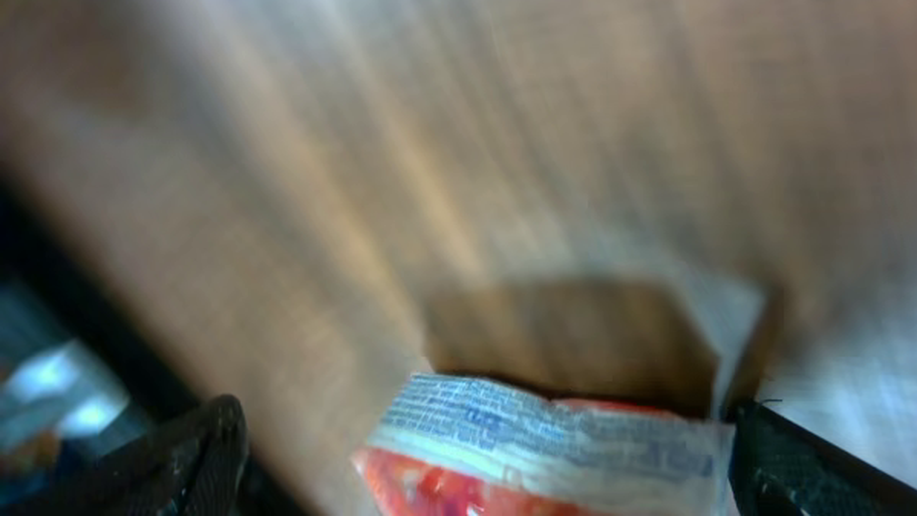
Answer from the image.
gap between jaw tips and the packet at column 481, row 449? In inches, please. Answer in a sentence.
Right now, the packet is 0.3 inches from the gripper tips.
